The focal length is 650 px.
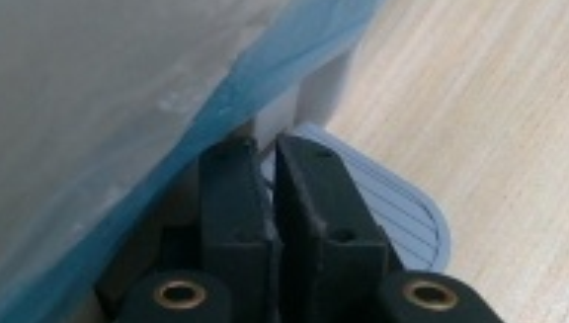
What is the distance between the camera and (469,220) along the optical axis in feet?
0.443

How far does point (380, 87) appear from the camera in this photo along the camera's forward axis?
156mm

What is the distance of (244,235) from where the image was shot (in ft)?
0.255

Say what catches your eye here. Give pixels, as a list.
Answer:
- grey ribbed pedal (401,223)

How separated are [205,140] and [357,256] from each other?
0.110ft

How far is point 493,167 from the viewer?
0.470ft

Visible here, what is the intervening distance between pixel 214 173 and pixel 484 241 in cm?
6.5

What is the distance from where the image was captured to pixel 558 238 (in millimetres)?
134

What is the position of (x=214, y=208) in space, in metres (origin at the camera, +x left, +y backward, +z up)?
(0.009, -0.083, -0.006)

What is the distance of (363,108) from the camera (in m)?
0.152

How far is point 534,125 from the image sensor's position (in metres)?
0.151

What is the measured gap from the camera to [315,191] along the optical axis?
8.6cm

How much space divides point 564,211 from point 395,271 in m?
0.074

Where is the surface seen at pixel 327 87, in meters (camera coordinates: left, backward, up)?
(-0.008, -0.136, 0.015)
